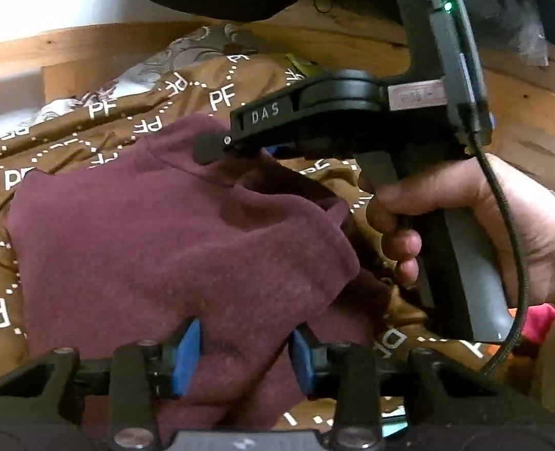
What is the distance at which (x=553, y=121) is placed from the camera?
384 mm

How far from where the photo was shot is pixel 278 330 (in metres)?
0.138

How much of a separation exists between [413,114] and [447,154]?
0.028m

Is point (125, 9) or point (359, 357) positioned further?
point (125, 9)

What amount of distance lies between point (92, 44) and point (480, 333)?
60.5cm

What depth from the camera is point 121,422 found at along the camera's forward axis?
2.39 inches

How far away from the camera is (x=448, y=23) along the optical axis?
121 mm

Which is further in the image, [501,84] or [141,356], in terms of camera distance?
[501,84]

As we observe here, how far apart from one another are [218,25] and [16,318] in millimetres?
499

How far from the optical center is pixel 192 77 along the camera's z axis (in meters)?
0.422

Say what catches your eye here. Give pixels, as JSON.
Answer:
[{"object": "maroon garment", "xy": [165, 239]}]

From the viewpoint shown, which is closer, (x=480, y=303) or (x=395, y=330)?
(x=480, y=303)

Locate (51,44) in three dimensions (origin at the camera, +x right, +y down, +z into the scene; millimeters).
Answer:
(-325, -271, 439)

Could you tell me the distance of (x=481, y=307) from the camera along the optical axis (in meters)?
0.159

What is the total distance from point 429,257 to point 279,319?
0.085 meters

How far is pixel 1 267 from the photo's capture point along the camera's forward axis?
0.845 feet

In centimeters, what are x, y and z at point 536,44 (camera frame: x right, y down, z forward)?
(29.5, -20.2, 31.5)

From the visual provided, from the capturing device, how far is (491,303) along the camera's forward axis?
0.158 meters
